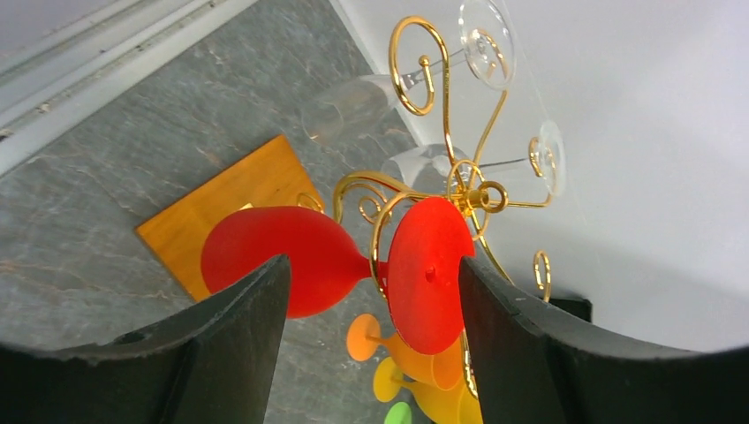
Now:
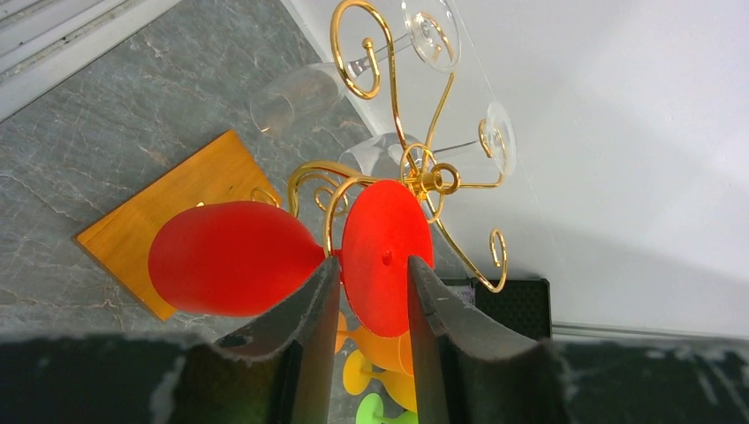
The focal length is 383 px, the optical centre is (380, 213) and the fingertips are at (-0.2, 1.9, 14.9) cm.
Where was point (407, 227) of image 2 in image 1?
[452, 245]
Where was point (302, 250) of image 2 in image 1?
[346, 258]
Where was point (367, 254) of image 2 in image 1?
[412, 269]
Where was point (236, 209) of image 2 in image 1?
[284, 214]
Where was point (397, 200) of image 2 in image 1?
[444, 218]
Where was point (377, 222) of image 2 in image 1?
[423, 238]
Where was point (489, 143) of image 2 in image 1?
[539, 162]
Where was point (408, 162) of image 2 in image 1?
[455, 178]
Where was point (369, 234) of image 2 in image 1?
[415, 250]
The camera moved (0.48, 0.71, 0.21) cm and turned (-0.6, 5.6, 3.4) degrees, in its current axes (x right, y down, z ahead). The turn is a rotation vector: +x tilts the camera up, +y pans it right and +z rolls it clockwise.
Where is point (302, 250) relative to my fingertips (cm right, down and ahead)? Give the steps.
In image 1: (346, 258)
Lens distortion: small
With the camera's turn undone = (346, 258) rotated by (0.6, -5.6, -3.4) degrees = (311, 258)
Parallax in x = 311 - 302 = 9 px, too small to triangulate
Depth by eye ≈ 22.2 cm
Right of the camera = (x - centre x) · depth / focal length = (302 - 380) · 22.2 / 383 = -4.5 cm
Down from the camera = (y - centre y) · depth / focal length = (250 - 213) · 22.2 / 383 = 2.1 cm
From the fingertips = (right, down, depth) - fingertips = (-4.5, 2.1, 22.2) - (-0.2, 1.9, 14.9) = (-4.3, 0.2, 7.3) cm
If I closed now, would that point be between the fingertips? no
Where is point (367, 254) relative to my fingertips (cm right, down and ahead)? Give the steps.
In image 1: (412, 269)
Lens distortion: small
With the camera's turn undone = (412, 269) rotated by (0.6, -5.6, -3.4) degrees = (378, 264)
Parallax in x = 378 - 367 = 11 px
Pixels from centre = 378 - 380 = -2 px
Depth = (focal length · move right - pixels from centre · move ahead) / parallax = (383 · 0.48 - (-2) · 0.21) / 11 = (183.84 - (-0.42)) / 11 = 184.26 / 11 = 16.8 cm
Right of the camera = (x - centre x) · depth / focal length = (367 - 380) · 16.8 / 383 = -0.6 cm
Down from the camera = (y - centre y) · depth / focal length = (254 - 213) · 16.8 / 383 = 1.8 cm
From the fingertips = (right, down, depth) - fingertips = (-0.6, 1.8, 16.8) - (-0.2, 1.9, 14.9) = (-0.4, -0.1, 1.9) cm
If I closed now, would that point be between the fingertips? maybe
